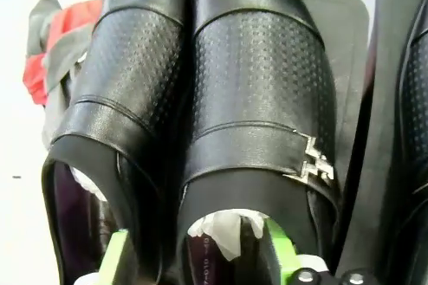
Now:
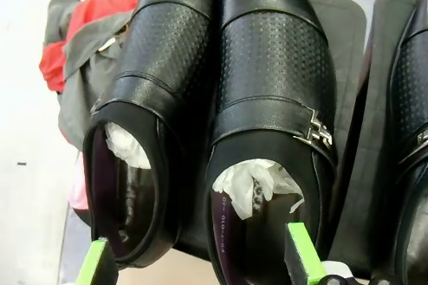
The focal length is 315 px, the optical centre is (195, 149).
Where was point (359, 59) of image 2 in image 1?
[362, 62]
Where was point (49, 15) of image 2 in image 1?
[30, 26]
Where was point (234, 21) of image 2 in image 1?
[209, 25]
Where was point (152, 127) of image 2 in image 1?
[111, 166]
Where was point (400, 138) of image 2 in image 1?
[414, 159]
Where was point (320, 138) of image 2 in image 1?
[317, 173]
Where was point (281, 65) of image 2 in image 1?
[266, 79]
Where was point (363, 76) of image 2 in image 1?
[367, 82]
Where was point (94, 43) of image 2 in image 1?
[72, 55]
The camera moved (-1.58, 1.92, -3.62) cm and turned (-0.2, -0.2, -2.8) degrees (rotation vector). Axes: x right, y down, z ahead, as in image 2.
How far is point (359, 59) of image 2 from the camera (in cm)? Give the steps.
Match in image 1: (362, 62)
Lens distortion: too large to triangulate
Depth ≈ 22.1 cm
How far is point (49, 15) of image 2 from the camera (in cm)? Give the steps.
Match in image 1: (30, 26)
Lens distortion: too large to triangulate
Depth ≈ 70.3 cm
